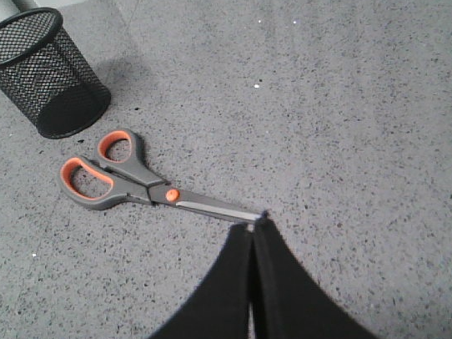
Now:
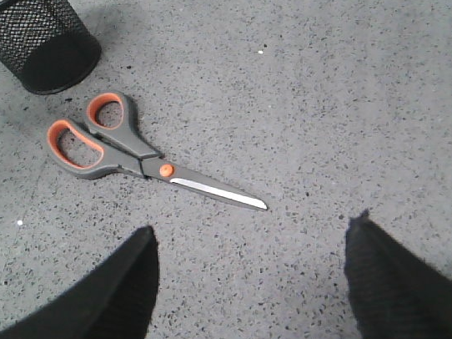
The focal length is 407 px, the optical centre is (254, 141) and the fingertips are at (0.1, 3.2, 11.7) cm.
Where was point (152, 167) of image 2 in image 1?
[159, 193]
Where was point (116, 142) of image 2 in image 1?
[124, 173]
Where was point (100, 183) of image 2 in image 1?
[110, 213]
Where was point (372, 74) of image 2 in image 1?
[359, 97]
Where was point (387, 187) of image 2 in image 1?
[381, 194]
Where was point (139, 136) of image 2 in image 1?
[146, 167]
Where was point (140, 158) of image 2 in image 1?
[147, 186]
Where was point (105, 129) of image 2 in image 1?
[115, 163]
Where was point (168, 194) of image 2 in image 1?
[175, 217]
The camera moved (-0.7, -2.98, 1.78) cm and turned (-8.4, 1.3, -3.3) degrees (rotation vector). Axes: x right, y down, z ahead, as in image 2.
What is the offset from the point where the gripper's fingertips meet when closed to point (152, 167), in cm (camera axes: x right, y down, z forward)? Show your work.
Match in image 1: (159, 193)
Lens distortion: small
Without the rotation = (159, 193) rotated by (8.4, -1.3, 3.3) degrees = (149, 127)
Shift in y = 127 - 167 = -40 px
Pixels from centre = 127 - 141 = -14 px
Depth = (focal length × move down - pixels from centre × move ahead) / shift = (407 × (-2.98) - (-14) × 1.78) / (-40) = (-1212.86 - (-24.92)) / (-40) = -1187.94 / (-40) = 29.7 cm
Right of the camera = (x - centre x) × depth / focal length = (152 - 254) × 29.7 / 407 = -7.4 cm
Down from the camera = (y - centre y) × depth / focal length = (167 - 141) × 29.7 / 407 = 1.9 cm
From the fingertips = (right, down, depth) - fingertips = (-7.4, 1.9, 29.7) - (0.1, 3.2, 11.7) = (-7.5, -1.3, 18.0) cm
Between the fingers? no
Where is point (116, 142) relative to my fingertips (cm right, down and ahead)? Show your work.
Match in image 1: (124, 173)
Lens distortion: small
Without the rotation = (124, 173) rotated by (8.4, -1.3, 3.3) degrees = (114, 105)
Shift in y = 105 - 142 = -37 px
Pixels from centre = 105 - 141 = -36 px
Depth = (focal length × move down - pixels from centre × move ahead) / shift = (407 × (-2.98) - (-36) × 1.78) / (-37) = (-1212.86 - (-64.08)) / (-37) = -1148.78 / (-37) = 31.0 cm
Right of the camera = (x - centre x) × depth / focal length = (116 - 254) × 31.0 / 407 = -10.5 cm
Down from the camera = (y - centre y) × depth / focal length = (142 - 141) × 31.0 / 407 = 0.1 cm
From the fingertips = (right, down, depth) - fingertips = (-10.5, 0.1, 31.0) - (0.1, 3.2, 11.7) = (-10.6, -3.1, 19.3) cm
Between the fingers? no
